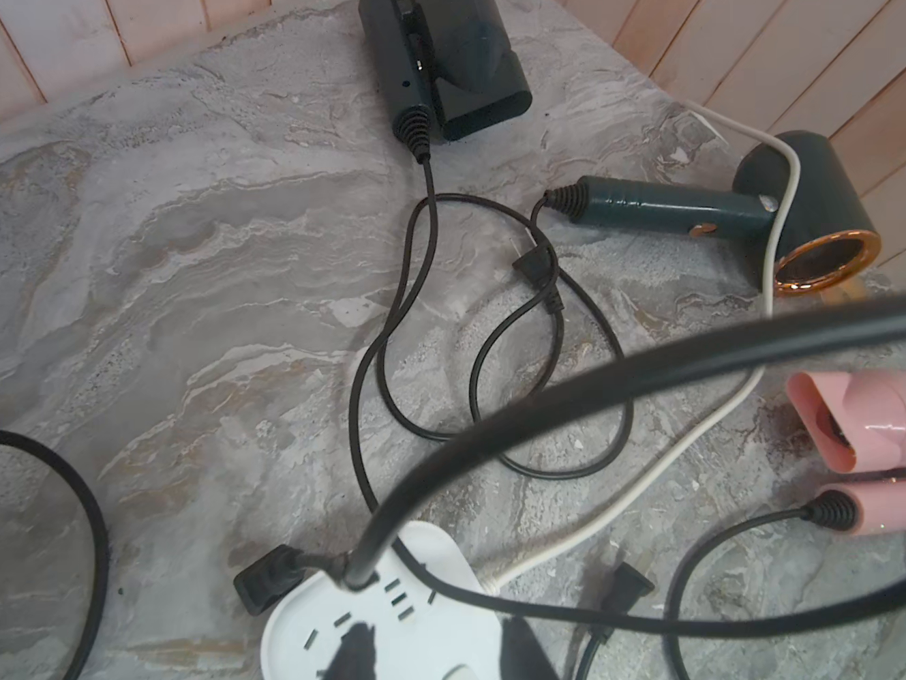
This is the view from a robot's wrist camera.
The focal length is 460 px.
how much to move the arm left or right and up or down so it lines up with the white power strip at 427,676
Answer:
5 mm left / 105 mm down
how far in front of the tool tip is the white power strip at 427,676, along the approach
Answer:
58 mm
